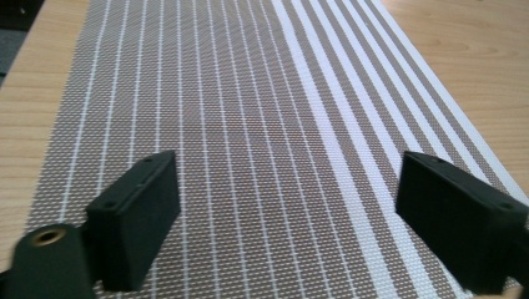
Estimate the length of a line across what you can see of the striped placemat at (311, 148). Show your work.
Real span ~ 30.1 cm
Edge pixels: (49, 148), (489, 148)
Apparent span = 489 - 49 = 440 px
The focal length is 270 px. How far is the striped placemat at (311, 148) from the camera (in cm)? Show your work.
Distance from the camera = focal length * real span / apparent span = 270 * 30.1 / 440 = 18.5 cm
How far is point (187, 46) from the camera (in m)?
0.199
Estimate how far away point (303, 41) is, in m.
0.239
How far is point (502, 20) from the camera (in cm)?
40.5
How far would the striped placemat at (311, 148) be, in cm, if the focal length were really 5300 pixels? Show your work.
Distance from the camera = focal length * real span / apparent span = 5300 * 30.1 / 440 = 362.6 cm
